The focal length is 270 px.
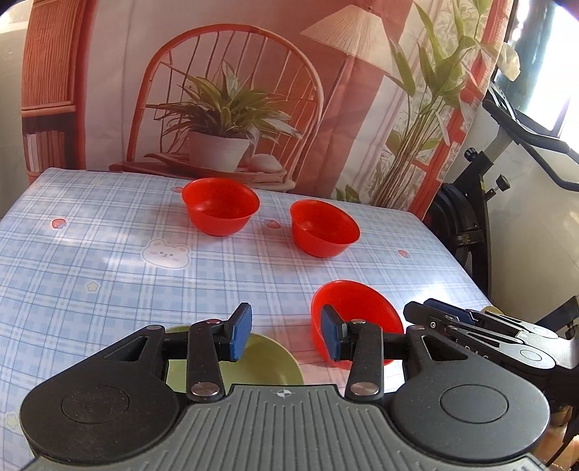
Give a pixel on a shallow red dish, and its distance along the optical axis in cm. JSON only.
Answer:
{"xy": [360, 302], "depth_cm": 32.9}

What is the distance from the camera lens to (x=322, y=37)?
44.7cm

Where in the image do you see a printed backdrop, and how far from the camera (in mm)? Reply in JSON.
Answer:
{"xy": [235, 90], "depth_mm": 497}

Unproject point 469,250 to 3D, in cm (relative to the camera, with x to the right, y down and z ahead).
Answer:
(65.1, 1.9, 79.3)

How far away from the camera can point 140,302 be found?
0.891ft

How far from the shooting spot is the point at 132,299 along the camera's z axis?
271 mm

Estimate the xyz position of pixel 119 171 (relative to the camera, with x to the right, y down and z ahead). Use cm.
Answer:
(-39.1, -17.5, 54.4)

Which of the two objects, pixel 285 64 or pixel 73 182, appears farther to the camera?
pixel 285 64

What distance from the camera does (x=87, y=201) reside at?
1.193 feet

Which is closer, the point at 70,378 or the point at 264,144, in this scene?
the point at 70,378

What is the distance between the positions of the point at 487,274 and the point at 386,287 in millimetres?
588

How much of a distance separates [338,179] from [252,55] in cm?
40.2

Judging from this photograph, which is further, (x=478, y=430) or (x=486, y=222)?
(x=486, y=222)

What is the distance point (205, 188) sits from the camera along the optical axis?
0.417m

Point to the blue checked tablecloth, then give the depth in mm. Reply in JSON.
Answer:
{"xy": [108, 253], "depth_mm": 304}

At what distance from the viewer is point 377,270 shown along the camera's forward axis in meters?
0.447

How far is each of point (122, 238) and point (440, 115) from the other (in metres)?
0.830

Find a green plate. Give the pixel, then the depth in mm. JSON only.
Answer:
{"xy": [267, 362], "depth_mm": 243}

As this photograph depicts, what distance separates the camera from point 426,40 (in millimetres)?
464

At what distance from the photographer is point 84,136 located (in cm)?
45.0

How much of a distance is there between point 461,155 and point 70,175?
1189 mm
